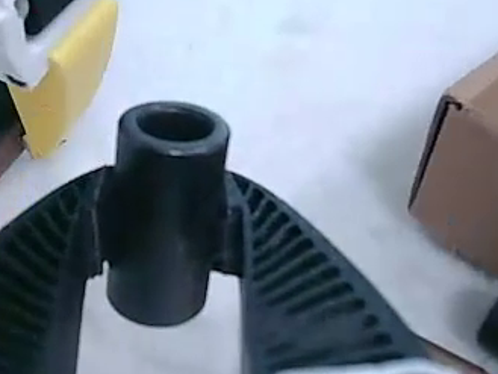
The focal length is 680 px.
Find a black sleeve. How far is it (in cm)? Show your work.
Location: (168, 209)
Edges: (157, 326), (166, 102)
Span in pixels = √((166 − 157)² + (326 − 102)²) = 224 px
Real span ≈ 4.2 cm
Distance = focal length × real span ÷ span in pixels = 680 × 4.2 ÷ 224 = 12.8 cm
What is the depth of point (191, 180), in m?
0.116
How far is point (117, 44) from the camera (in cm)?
29.9
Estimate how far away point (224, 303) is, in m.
0.187
